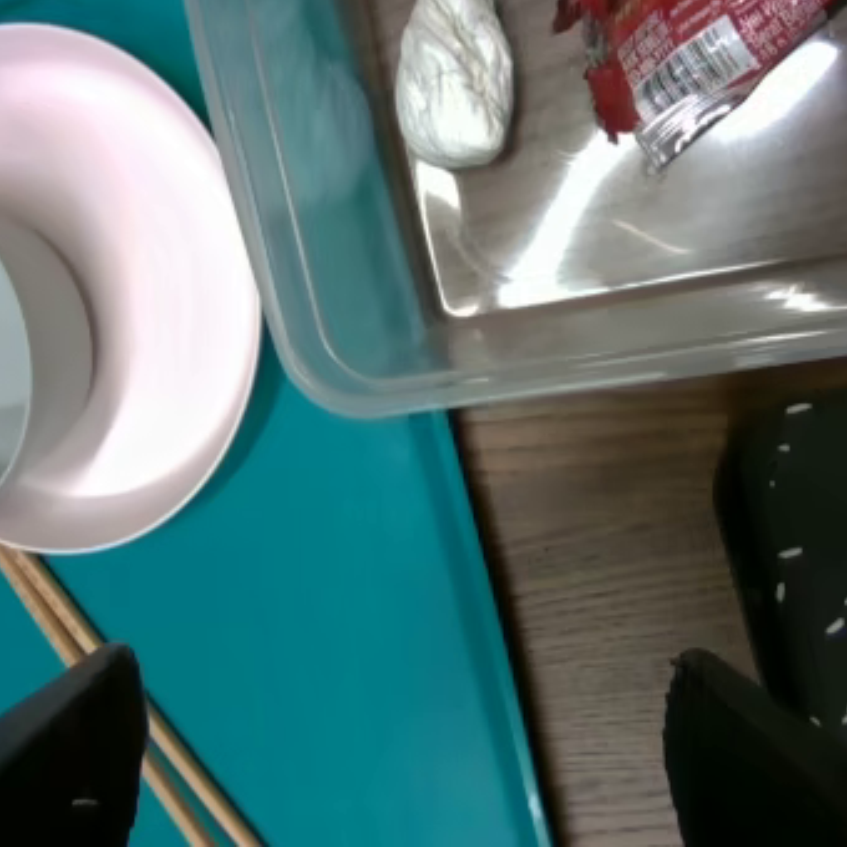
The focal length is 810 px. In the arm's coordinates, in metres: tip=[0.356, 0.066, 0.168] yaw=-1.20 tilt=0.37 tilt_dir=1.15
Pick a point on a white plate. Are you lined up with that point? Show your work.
White plate: pixel (28, 120)
Where the gripper would land: (549, 417)
Error right in the image ≈ -0.192 m
Error up in the image ≈ 0.102 m
Image right, in the arm's axes = (cos(yaw), sin(yaw)) = (cos(-1.20), sin(-1.20)) = (0.362, -0.932)
Image up, in the arm's axes = (-sin(yaw), cos(yaw)) = (0.932, 0.362)
Move = error right × image right + error up × image up = -0.192 × (0.362, -0.932) + 0.102 × (0.932, 0.362) = (0.026, 0.216) m
New position = tip + move = (0.356, 0.066) + (0.026, 0.216) = (0.382, 0.282) m
Distance to move = √(0.026² + 0.216²) = 0.218 m
Lined up (within 0.02 m)? 0.218 ≥ 0.02, so no
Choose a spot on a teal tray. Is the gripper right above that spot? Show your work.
Teal tray: pixel (300, 609)
Where the gripper would land: (549, 417)
Error right in the image ≈ -0.088 m
Error up in the image ≈ -0.076 m
Image right, in the arm's axes = (cos(yaw), sin(yaw)) = (cos(-1.20), sin(-1.20)) = (0.362, -0.932)
Image up, in the arm's axes = (-sin(yaw), cos(yaw)) = (0.932, 0.362)
Move = error right × image right + error up × image up = -0.088 × (0.362, -0.932) + (-0.076) × (0.932, 0.362) = (-0.103, 0.055) m
New position = tip + move = (0.356, 0.066) + (-0.103, 0.055) = (0.253, 0.121) m
Distance to move = √((-0.103)² + 0.055²) = 0.117 m
Lined up (within 0.02 m)? 0.117 ≥ 0.02, so no
